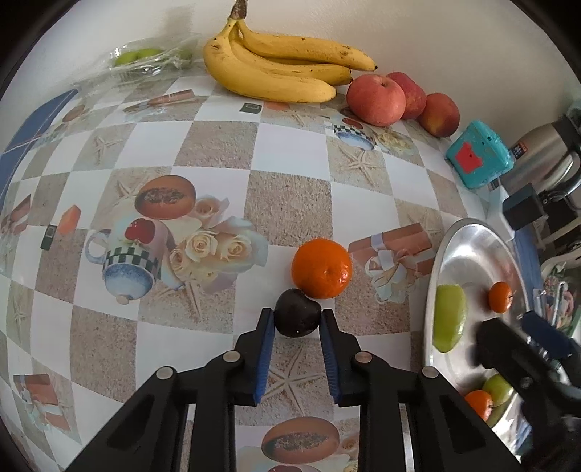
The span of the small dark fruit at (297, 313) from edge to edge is 1.0 in.
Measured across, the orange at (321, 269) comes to 1.4 in.
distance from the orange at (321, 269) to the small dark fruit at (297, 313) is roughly 1.1 in
